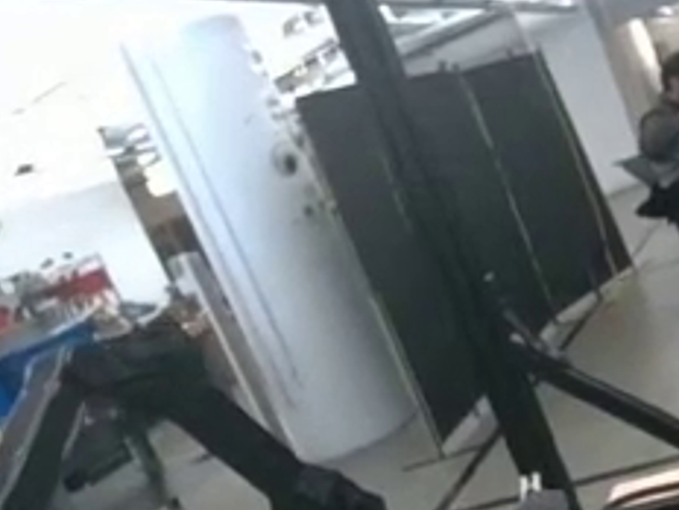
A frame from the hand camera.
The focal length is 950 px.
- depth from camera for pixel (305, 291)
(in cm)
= 488
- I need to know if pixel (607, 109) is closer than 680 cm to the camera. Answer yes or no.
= yes
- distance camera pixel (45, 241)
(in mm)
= 5265
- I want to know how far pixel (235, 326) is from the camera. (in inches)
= 190
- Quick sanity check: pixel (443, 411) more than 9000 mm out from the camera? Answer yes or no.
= no
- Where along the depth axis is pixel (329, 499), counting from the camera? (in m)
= 0.99
